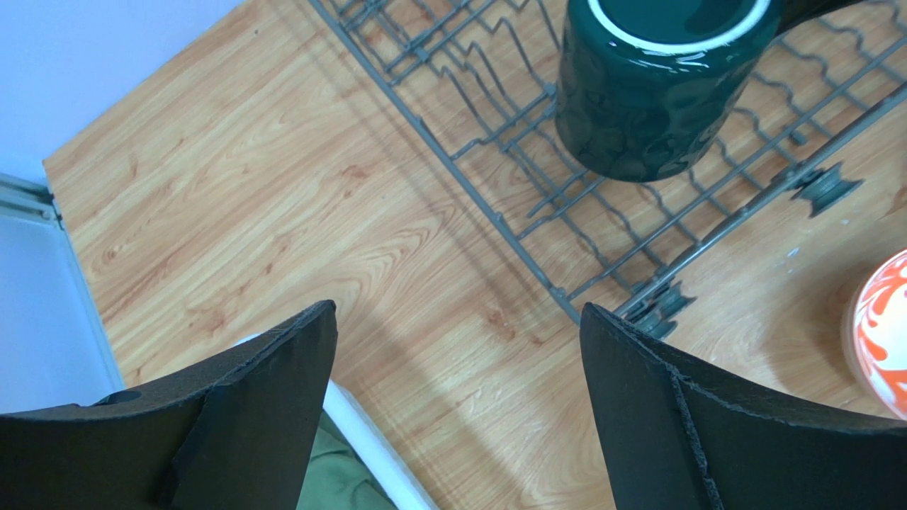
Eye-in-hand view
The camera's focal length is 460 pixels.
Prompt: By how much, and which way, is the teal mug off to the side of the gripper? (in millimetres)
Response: right 75 mm

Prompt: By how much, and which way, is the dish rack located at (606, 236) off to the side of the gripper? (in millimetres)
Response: right 109 mm

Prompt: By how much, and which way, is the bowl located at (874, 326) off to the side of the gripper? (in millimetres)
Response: right 257 mm

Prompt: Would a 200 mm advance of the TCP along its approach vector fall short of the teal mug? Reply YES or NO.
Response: NO

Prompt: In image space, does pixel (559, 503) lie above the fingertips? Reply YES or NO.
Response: NO

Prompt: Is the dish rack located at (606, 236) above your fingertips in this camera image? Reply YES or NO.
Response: YES

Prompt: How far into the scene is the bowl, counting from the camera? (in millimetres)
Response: 282 mm

